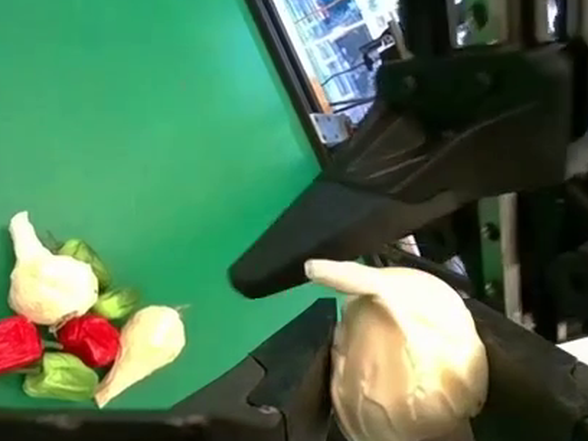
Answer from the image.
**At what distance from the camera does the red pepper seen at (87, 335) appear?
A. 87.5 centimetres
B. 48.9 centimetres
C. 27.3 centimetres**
C

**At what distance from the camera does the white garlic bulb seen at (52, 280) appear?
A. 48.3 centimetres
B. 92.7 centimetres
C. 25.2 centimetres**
C

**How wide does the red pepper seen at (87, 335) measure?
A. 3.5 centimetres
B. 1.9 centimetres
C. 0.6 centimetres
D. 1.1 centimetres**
A

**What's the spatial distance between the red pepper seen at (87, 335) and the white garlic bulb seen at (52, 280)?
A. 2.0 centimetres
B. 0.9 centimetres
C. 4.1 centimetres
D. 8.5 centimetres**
C

